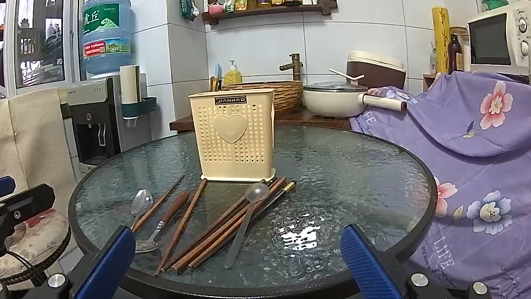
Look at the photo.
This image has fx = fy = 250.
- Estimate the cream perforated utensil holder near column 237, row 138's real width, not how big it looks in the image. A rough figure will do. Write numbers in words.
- Thirteen centimetres
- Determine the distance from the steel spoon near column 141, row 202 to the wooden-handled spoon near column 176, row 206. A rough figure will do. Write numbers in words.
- Five centimetres
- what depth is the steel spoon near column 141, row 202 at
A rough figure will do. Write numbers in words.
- Thirty-six centimetres
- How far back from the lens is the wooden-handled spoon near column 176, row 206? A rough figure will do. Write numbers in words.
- Thirty-six centimetres
